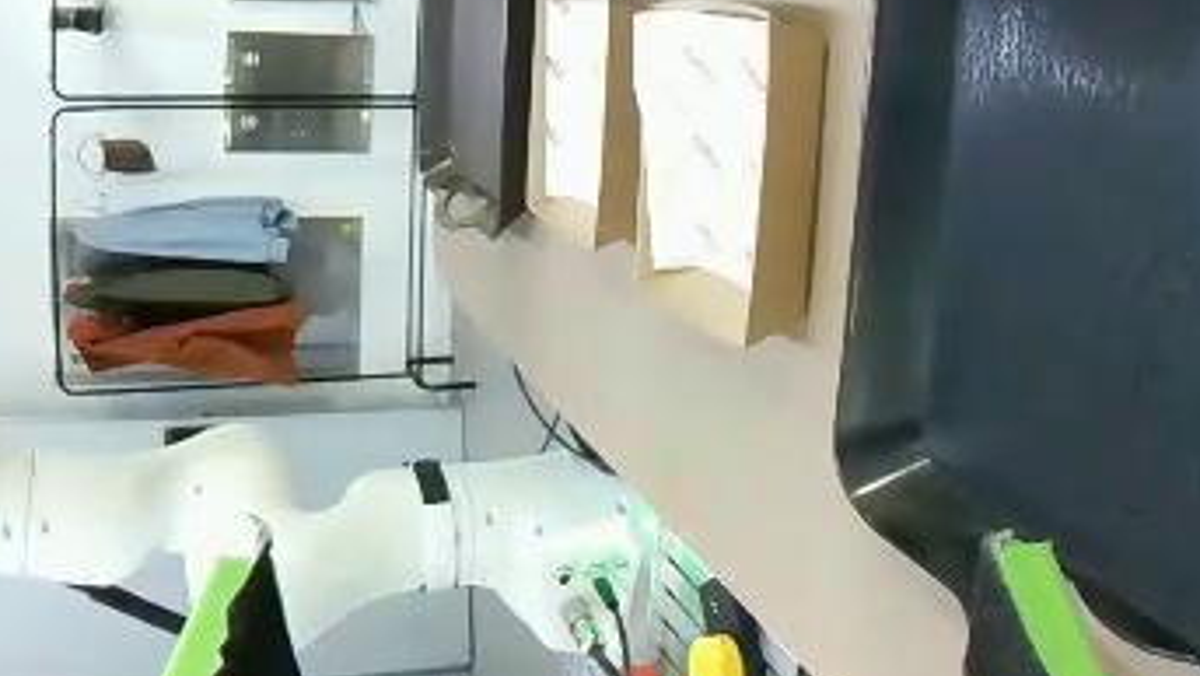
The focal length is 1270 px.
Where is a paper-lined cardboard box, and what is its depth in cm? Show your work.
Position in the image: (725, 75)
Opposite edges: (729, 5), (729, 341)
Size in the image = 341 − 5 = 336 px
Real size ≈ 15.0 cm
Distance = focal length × real size ÷ size in the image = 1270 × 15.0 ÷ 336 = 56.7 cm
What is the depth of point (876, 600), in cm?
48.4
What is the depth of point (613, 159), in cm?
69.6
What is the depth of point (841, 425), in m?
0.46
